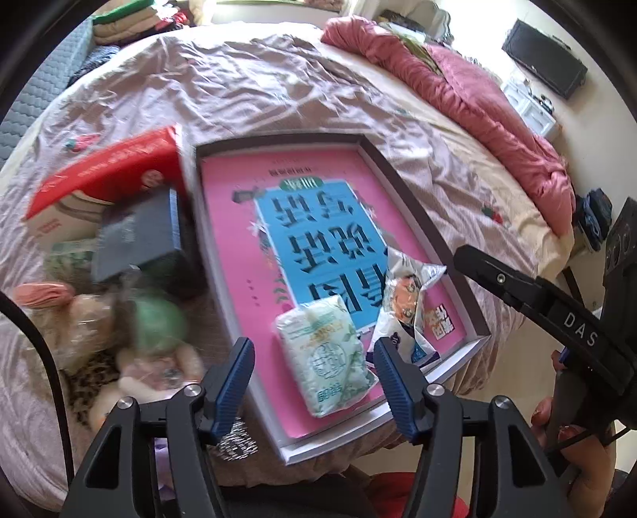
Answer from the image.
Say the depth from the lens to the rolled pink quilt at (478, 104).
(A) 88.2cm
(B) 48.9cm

(B) 48.9cm

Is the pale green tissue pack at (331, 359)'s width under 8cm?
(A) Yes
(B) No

(A) Yes

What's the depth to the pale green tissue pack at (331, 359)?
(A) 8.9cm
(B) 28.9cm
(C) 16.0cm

(C) 16.0cm

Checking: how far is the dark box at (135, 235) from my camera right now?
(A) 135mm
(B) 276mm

(A) 135mm

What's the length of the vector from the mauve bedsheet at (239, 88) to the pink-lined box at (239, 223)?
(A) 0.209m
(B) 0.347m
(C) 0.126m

(B) 0.347m

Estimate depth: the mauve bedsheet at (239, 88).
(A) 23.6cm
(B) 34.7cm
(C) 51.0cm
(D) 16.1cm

(B) 34.7cm

